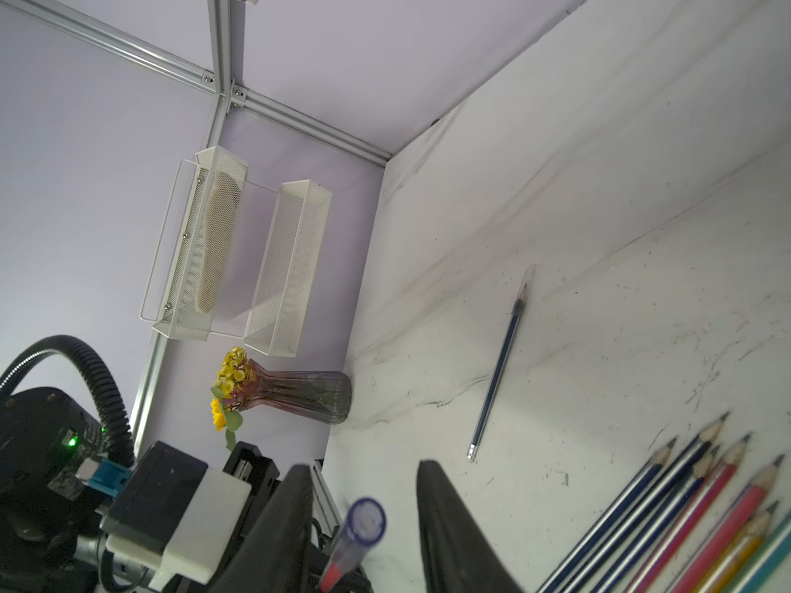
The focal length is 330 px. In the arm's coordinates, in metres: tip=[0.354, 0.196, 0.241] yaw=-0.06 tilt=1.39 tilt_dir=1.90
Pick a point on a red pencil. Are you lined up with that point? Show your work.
Red pencil: at (751, 498)
Going straight down, the gripper lands at: (761, 527)
Gap right in the picture ≈ 0.003 m
Gap up in the picture ≈ 0.011 m
Picture right, in the arm's axes = (cos(yaw), sin(yaw)) = (cos(-0.06), sin(-0.06)) = (0.998, -0.060)
Picture up, in the arm's axes = (-sin(yaw), cos(yaw)) = (0.060, 0.998)
Move = gap right × picture right + gap up × picture up = 0.003 × (0.998, -0.060) + 0.011 × (0.060, 0.998) = (0.004, 0.011) m
Goal = tip + move = (0.354, 0.196) + (0.004, 0.011) = (0.358, 0.207) m
Length of the move = √(0.004² + 0.011²) = 0.012 m
Lined up (within 0.02 m)? 0.012 < 0.02, so yes
